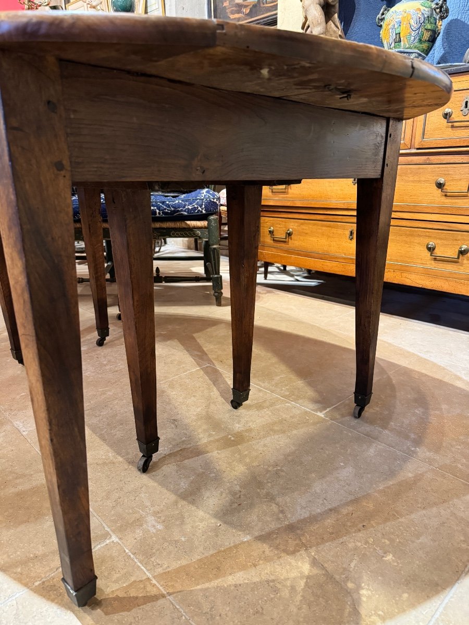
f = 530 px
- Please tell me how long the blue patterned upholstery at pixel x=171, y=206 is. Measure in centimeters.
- 56.6 cm.
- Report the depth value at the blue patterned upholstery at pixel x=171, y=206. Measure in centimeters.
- 201.9 cm.
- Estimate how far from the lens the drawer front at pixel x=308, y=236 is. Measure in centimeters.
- 212.0 cm.
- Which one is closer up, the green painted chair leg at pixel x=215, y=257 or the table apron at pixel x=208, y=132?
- The table apron.
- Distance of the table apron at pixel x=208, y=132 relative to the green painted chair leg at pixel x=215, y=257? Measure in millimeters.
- 1256 mm.
